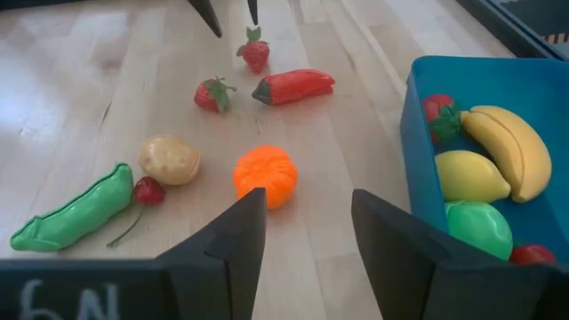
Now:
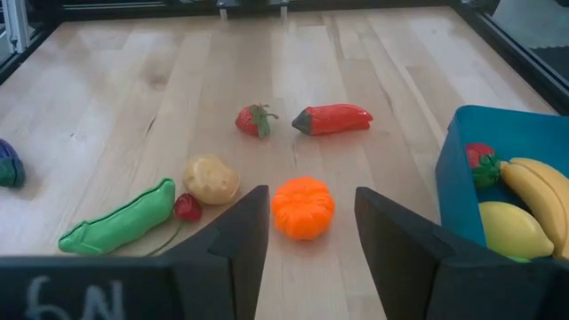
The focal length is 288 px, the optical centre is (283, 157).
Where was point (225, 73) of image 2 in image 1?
[182, 50]
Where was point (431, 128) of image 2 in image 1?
[394, 84]
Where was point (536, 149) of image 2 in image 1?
[495, 95]
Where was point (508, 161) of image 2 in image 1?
[469, 110]
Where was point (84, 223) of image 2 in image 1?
[36, 218]
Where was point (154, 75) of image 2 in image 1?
[106, 59]
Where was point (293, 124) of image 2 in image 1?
[253, 96]
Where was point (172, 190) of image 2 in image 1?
[128, 175]
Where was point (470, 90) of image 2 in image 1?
[434, 44]
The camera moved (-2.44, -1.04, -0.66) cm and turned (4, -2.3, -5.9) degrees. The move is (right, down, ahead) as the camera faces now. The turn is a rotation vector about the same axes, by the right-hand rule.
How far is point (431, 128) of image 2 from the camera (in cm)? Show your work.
Same point in image 1: (394, 84)
Lens distortion: small
Corrected for the turn = (394, 84) rotated by (-4, 2.3, 5.9) degrees = (412, 116)
Disparity in x = 412 − 431 = -19 px
Pixels from centre = 412 − 283 = 129 px
Depth = (focal length × move right − pixels from centre × move ahead) / disparity = (288 × (-2.44) − 129 × (-0.66)) / (-19) = (-702.72 − (-85.14)) / (-19) = -617.58 / (-19) = 32.5 cm
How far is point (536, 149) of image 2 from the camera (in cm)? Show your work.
Same point in image 1: (495, 95)
Lens distortion: small
Corrected for the turn = (495, 95) rotated by (-4, 2.3, 5.9) degrees = (515, 137)
Disparity in x = 515 − 536 = -21 px
Pixels from centre = 515 − 283 = 232 px
Depth = (focal length × move right − pixels from centre × move ahead) / disparity = (288 × (-2.44) − 232 × (-0.66)) / (-21) = (-702.72 − (-153.12)) / (-21) = -549.6 / (-21) = 26.2 cm
